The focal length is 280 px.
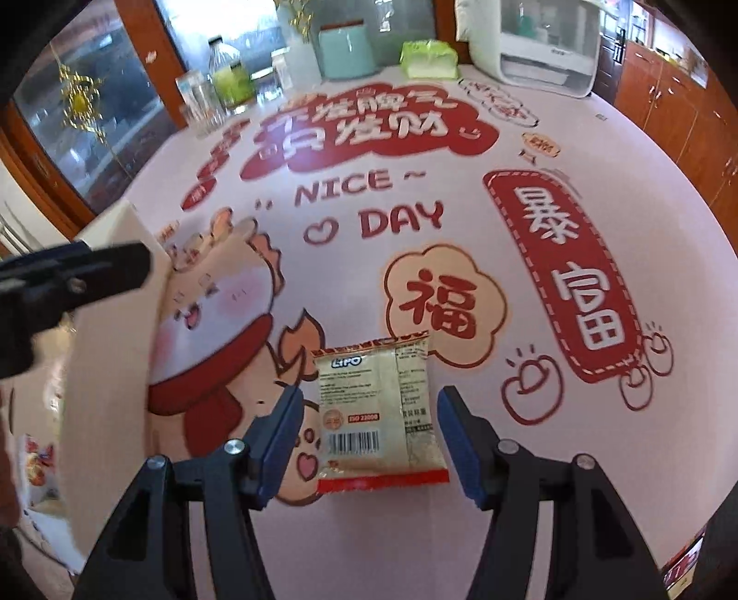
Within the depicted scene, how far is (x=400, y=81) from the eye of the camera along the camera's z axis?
374mm

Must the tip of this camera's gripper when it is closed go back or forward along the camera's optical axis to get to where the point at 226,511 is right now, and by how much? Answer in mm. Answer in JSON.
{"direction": "back", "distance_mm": 85}

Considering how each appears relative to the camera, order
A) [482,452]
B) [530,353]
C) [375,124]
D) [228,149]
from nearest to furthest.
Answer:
[482,452]
[530,353]
[375,124]
[228,149]

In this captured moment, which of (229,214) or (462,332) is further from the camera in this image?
(229,214)

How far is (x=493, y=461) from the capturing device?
2.73 inches

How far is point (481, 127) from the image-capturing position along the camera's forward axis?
0.270 m

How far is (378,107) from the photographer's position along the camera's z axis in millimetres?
321

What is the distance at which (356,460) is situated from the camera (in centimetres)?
12.9

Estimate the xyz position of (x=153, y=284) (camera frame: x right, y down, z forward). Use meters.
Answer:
(-0.198, -0.031, 0.201)

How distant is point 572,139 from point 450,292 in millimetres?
327

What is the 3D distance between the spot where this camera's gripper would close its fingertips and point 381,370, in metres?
0.021

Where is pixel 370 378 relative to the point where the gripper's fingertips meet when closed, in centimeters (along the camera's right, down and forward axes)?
(-0.1, -0.4, 1.8)

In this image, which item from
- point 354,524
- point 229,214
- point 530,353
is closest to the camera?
point 354,524

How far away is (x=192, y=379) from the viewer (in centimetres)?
17.7

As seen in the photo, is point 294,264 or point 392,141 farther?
point 392,141

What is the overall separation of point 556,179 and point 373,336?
247 millimetres

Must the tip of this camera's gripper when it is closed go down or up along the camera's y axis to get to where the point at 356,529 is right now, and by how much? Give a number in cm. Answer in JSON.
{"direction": "down", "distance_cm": 8.0}

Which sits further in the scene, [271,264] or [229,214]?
[229,214]

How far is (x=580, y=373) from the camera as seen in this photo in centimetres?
14.1

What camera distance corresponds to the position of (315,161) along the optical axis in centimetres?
26.9

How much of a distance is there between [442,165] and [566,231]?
0.435 ft

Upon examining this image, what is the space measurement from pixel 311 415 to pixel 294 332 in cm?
5.6

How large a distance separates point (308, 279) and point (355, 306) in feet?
0.141

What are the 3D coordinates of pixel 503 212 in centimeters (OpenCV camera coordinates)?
(11.1, -8.7, 20.3)

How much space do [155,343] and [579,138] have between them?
1.849 feet

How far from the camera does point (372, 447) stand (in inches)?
5.11

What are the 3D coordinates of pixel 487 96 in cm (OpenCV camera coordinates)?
(18.7, -35.4, 31.8)
